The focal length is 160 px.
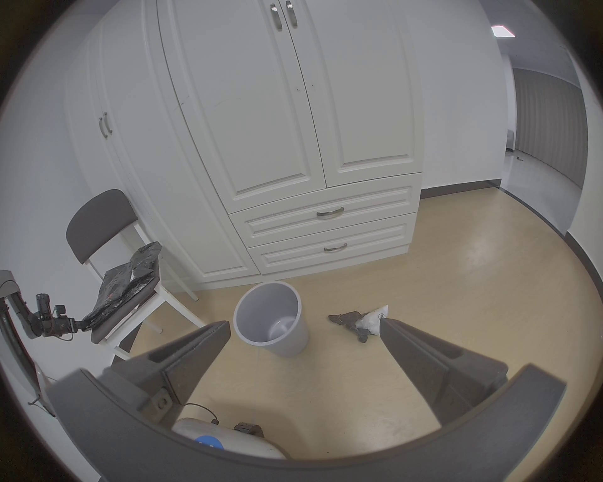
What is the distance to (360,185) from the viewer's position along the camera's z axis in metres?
0.562

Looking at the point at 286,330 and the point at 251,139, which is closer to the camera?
the point at 251,139

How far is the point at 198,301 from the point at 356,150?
3.746ft

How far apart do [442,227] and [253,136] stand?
1190 mm

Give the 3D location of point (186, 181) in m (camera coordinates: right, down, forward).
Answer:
(-0.438, -0.228, 0.518)

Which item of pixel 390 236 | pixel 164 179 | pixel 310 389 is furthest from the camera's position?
pixel 390 236

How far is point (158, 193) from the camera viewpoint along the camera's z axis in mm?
531

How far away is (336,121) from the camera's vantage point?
43.0 cm

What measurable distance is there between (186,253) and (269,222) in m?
0.496

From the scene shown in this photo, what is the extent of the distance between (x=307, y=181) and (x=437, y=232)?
0.905 meters

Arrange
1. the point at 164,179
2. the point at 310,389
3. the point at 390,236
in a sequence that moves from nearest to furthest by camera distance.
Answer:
1. the point at 310,389
2. the point at 164,179
3. the point at 390,236

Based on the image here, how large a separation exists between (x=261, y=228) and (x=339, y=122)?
0.484m

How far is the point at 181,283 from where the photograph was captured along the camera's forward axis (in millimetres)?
797

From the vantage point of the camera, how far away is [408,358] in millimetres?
59

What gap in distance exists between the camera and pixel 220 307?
81.6 centimetres

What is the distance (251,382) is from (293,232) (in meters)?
0.633

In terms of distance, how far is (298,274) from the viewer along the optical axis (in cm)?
85.4

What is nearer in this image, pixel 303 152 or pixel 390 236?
pixel 303 152

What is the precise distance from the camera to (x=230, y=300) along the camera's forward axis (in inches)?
33.27

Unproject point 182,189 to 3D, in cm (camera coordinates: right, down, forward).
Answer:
(-46.9, -20.5, 53.6)

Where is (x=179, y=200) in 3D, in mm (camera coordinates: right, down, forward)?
(-500, -169, 562)

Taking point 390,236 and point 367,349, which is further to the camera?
point 390,236

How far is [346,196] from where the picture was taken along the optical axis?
1.930ft
